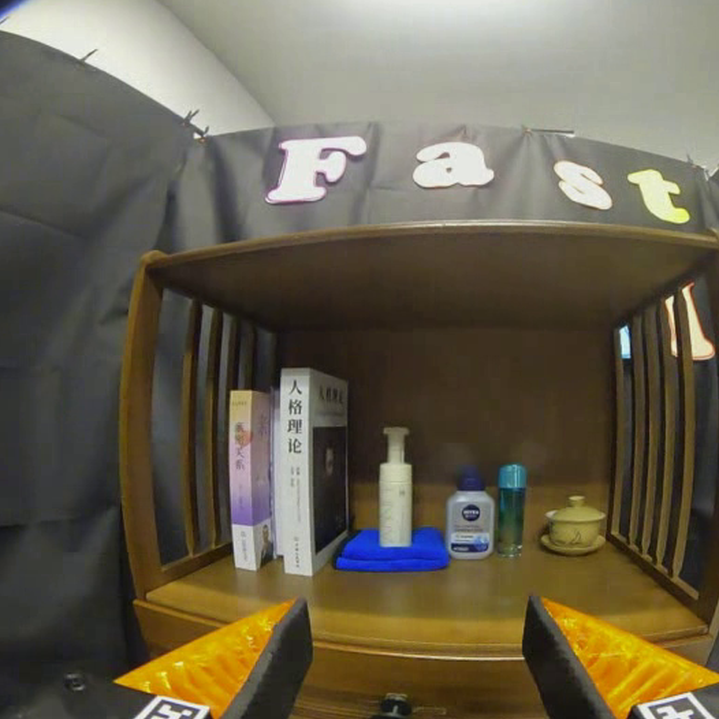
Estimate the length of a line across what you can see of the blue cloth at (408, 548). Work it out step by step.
Real size ≈ 12.6 cm
Opposite edges: (342, 548), (446, 548)
Size in the image = 446 - 342 = 104 px
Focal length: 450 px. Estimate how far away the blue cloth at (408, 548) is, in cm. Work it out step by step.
Depth = focal length · real size / size in the image = 450 · 12.6 / 104 = 54.5 cm
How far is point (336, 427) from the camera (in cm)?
59.9
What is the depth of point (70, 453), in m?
0.77
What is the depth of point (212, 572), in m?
0.47
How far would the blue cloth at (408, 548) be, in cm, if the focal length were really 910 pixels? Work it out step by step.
Depth = focal length · real size / size in the image = 910 · 12.6 / 104 = 110.2 cm
